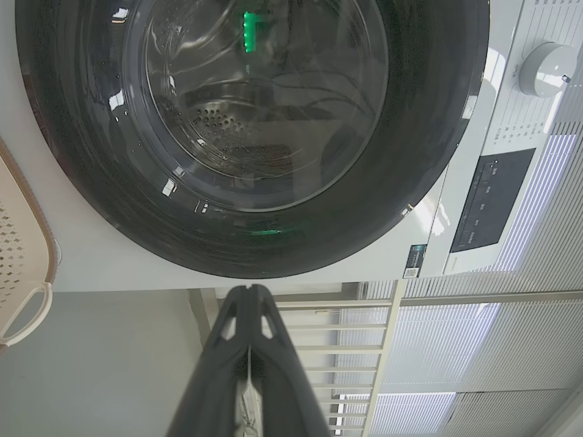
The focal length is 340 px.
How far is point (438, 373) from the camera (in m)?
2.413
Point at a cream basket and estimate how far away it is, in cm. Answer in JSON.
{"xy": [7, 227], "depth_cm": 50.3}
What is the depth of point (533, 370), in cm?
230.0
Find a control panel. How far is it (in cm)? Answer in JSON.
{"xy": [487, 199], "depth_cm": 47.5}
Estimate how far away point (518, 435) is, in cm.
287.0
